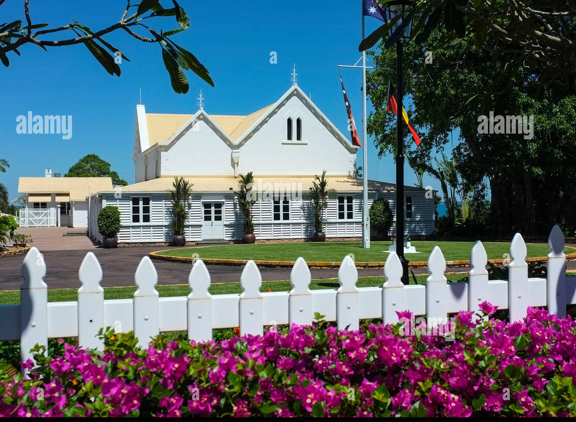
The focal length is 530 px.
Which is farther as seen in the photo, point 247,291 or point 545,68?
point 545,68

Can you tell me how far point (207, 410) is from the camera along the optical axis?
8.26ft

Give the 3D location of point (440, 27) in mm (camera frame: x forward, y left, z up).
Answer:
(5371, -1526, 1841)

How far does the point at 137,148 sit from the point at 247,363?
39349mm

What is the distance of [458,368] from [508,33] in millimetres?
3547

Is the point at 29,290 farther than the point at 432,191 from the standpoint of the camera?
No

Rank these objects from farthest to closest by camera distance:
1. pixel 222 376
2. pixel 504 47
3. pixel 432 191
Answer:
pixel 432 191 → pixel 504 47 → pixel 222 376

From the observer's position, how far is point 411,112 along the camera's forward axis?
31975 mm

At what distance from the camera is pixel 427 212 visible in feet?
110

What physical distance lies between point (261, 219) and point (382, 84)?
423 inches

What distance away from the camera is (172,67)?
108 inches

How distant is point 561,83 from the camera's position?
2535 centimetres

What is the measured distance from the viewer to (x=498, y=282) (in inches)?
176

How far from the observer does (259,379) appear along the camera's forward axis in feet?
8.78

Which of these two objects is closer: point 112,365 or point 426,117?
point 112,365

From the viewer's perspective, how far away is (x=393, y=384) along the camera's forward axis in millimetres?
2981

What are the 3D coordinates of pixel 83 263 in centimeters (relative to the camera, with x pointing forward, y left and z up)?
(349, 136, -35)

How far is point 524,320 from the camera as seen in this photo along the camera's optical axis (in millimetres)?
4162

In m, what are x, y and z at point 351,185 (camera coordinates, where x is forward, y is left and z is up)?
(32.82, -3.94, 1.59)

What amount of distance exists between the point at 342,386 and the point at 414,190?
31.8 metres

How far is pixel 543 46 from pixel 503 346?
13.7ft

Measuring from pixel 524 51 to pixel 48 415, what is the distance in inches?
224

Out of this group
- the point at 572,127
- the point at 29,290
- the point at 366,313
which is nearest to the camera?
the point at 29,290
